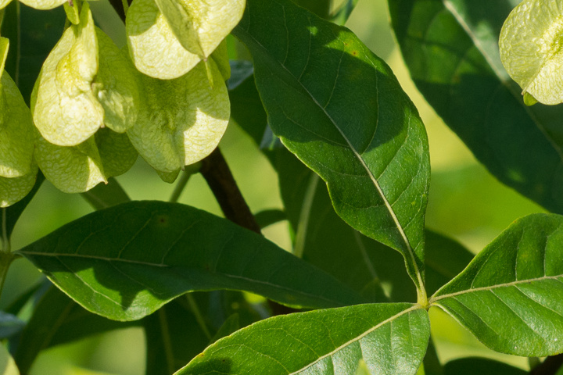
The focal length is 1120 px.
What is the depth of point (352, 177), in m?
0.19
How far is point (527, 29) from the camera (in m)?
0.18
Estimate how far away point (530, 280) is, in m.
0.18
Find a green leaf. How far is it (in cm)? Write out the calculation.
Pixel: (172, 261)
Edge pixels: (16, 251), (360, 298)
Apparent size = sqrt((360 - 16)^2 + (298 - 251)^2) = 347 px
Physical size: about 6.4 cm
Depth = focal length * physical size / apparent size = 1120 * 6.4 / 347 = 20.7 cm
